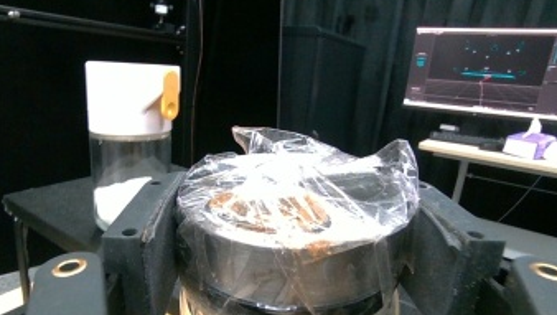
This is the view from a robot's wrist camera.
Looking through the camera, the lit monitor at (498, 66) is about 156.1 centimeters away.
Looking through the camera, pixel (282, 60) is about 160.2 centimeters away.
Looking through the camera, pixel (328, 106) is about 174.8 centimeters away.
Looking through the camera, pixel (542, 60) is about 149.4 centimeters away.
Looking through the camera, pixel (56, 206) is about 30.8 centimeters away.
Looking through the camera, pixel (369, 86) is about 209.3 centimeters away.
